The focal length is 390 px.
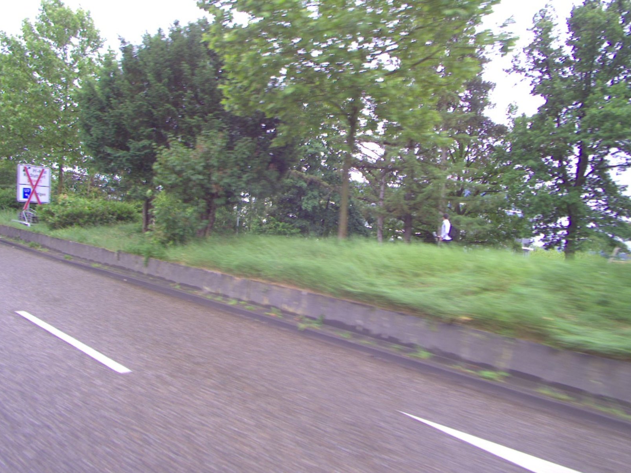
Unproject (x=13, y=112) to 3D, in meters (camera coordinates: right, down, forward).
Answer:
(-14.49, -5.70, 18.60)

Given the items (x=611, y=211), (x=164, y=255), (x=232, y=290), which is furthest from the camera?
(x=611, y=211)

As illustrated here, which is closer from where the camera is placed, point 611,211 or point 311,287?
point 311,287

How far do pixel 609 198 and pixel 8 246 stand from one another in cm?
3337

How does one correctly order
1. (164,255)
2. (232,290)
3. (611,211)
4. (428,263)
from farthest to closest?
(611,211) → (164,255) → (232,290) → (428,263)

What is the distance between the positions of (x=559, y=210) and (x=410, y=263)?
26.1 meters

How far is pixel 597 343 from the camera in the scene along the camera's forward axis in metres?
4.74

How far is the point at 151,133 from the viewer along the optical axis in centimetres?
1177

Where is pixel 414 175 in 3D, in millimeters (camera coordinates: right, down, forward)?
(5036, -2987, 20094)

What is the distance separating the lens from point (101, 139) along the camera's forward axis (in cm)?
1251

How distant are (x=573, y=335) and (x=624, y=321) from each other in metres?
0.87

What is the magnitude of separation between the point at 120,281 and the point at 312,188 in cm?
2227

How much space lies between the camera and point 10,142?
57.6 ft

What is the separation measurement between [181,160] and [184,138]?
1.41 m

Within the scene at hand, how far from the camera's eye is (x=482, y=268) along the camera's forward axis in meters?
7.06

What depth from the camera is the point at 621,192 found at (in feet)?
91.8

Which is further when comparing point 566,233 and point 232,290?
point 566,233

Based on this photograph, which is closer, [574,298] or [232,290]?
[574,298]

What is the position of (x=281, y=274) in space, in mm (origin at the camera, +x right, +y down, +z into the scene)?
(-701, 761, 7943)

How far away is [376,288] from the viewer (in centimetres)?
667

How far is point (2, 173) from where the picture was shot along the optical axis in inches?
898

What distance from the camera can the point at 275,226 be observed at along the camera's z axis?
30.1 meters

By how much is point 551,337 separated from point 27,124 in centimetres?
2320
